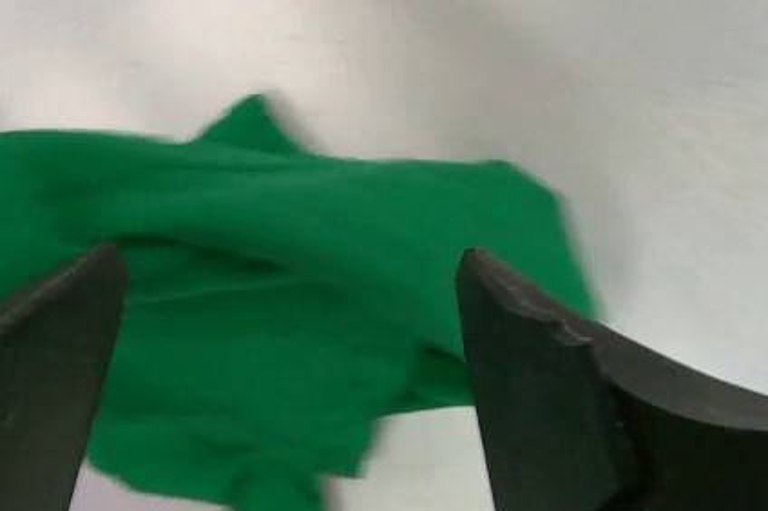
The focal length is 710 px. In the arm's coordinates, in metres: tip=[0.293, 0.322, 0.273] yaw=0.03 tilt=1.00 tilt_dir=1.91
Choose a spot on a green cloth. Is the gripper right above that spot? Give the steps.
Green cloth: at (292, 319)
Going straight down, the gripper lands at: (514, 235)
Error right in the picture: about -0.110 m
Error up in the picture: about -0.047 m
Picture right, in the arm's axes = (cos(yaw), sin(yaw)) = (cos(0.03), sin(0.03)) = (1.000, 0.030)
Picture up, in the arm's axes = (-sin(yaw), cos(yaw)) = (-0.030, 1.000)
Move = error right * picture right + error up * picture up = -0.110 * (1.000, 0.030) + (-0.047) * (-0.030, 1.000) = (-0.109, -0.050) m
Goal = tip + move = (0.293, 0.322) + (-0.109, -0.050) = (0.184, 0.272) m
Distance to move = sqrt((-0.109)^2 + (-0.050)^2) = 0.120 m
Lined up (within 0.02 m)? 0.120 >= 0.02, so no
